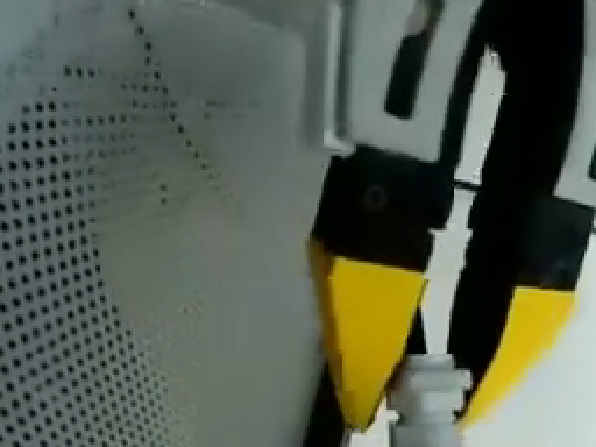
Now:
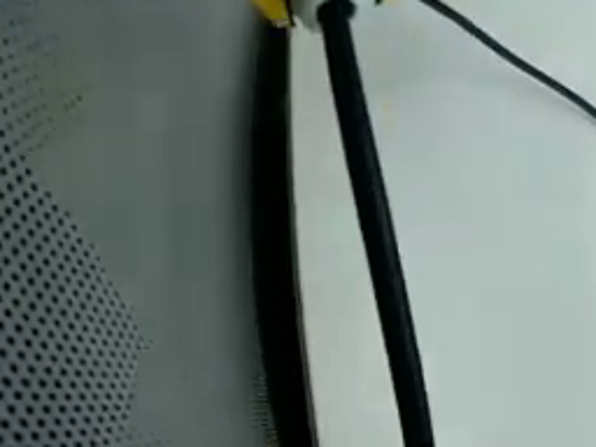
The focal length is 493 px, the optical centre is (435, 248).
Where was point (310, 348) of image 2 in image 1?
out of view
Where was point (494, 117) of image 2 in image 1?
[549, 412]
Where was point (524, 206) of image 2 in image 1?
out of view
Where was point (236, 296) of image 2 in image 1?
out of view
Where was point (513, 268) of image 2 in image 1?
out of view
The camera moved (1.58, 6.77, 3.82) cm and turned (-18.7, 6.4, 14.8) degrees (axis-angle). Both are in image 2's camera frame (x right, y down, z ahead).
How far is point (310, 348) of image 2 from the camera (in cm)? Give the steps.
In image 1: out of view, so can't triangulate
Estimated depth ≈ 21.5 cm
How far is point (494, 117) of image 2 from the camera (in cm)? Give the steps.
In image 1: (549, 412)
Lens distortion: too large to triangulate
Estimated depth ≈ 29.8 cm
